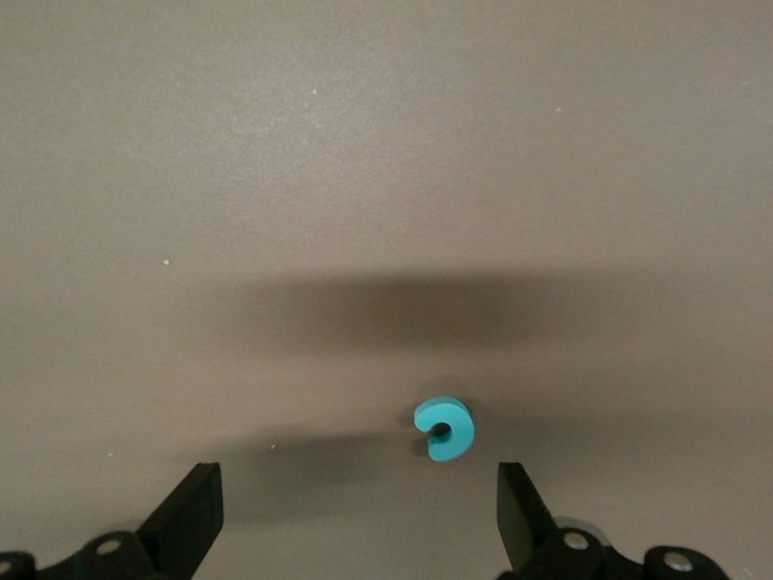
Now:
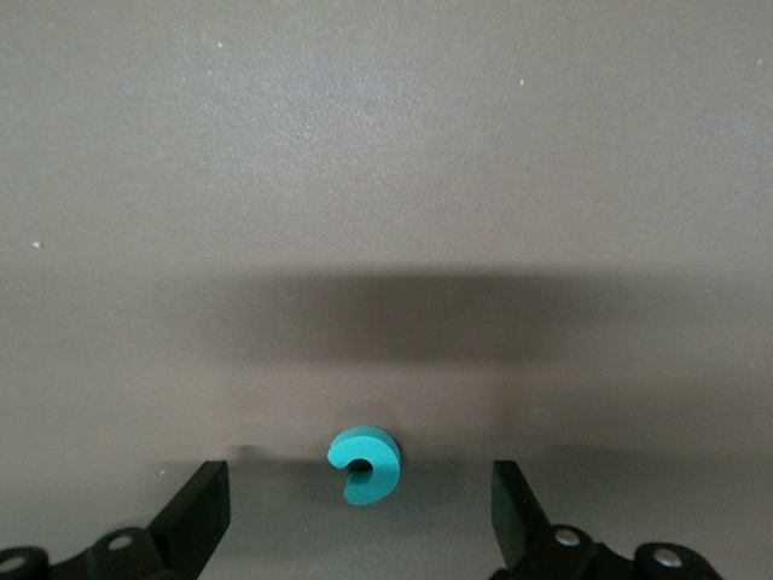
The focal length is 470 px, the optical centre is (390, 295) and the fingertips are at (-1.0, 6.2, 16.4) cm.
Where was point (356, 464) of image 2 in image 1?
[438, 427]
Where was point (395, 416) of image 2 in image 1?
[465, 386]
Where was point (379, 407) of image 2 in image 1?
[452, 379]
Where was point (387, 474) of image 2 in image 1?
[463, 434]
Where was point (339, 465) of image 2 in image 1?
[425, 429]
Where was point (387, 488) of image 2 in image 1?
[464, 446]
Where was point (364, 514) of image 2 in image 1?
[443, 470]
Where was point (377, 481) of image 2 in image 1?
[456, 440]
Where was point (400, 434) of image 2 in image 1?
[470, 401]
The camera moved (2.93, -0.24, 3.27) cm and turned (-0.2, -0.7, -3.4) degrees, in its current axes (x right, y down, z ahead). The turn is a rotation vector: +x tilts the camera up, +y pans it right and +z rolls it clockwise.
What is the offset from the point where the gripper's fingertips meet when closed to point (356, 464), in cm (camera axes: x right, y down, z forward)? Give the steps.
Match in image 1: (438, 427)
Lens distortion: small
Corrected for the turn = (438, 427) rotated by (0.2, 0.7, 3.4) degrees = (436, 428)
Disparity in x = 436 - 356 = 80 px
Pixels from centre = 436 - 390 = 46 px
Depth = (focal length * move right - pixels from centre * move ahead) / disparity = (470 * 2.93 - 46 * 3.27) / 80 = (1377.1 - 150.42) / 80 = 1226.68 / 80 = 15.3 cm
Right of the camera = (x - centre x) * depth / focal length = (356 - 390) * 15.3 / 470 = -1.1 cm
Down from the camera = (y - centre y) * depth / focal length = (464 - 295) * 15.3 / 470 = 5.5 cm
Offset = (right, down, depth) - fingertips = (-1.1, 5.5, 15.3) - (-1.0, 6.2, 16.4) = (-0.1, -0.7, -1.1) cm
If I closed now, would that point be between the fingertips? yes
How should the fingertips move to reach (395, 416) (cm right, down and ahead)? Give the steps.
Match in image 1: (465, 386)
Lens distortion: small
Corrected for the turn = (465, 386) rotated by (0.2, 0.7, 3.4) degrees = (465, 389)
Disparity in x = 465 - 395 = 70 px
Pixels from centre = 465 - 390 = 75 px
Depth = (focal length * move right - pixels from centre * move ahead) / disparity = (470 * 2.93 - 75 * 3.27) / 70 = (1377.1 - 245.25) / 70 = 1131.85 / 70 = 16.2 cm
Right of the camera = (x - centre x) * depth / focal length = (395 - 390) * 16.2 / 470 = 0.2 cm
Down from the camera = (y - centre y) * depth / focal length = (416 - 295) * 16.2 / 470 = 4.2 cm
Offset = (right, down, depth) - fingertips = (0.2, 4.2, 16.2) - (-1.0, 6.2, 16.4) = (1.2, -2.0, -0.2) cm
If I closed now, would that point be between the fingertips? no
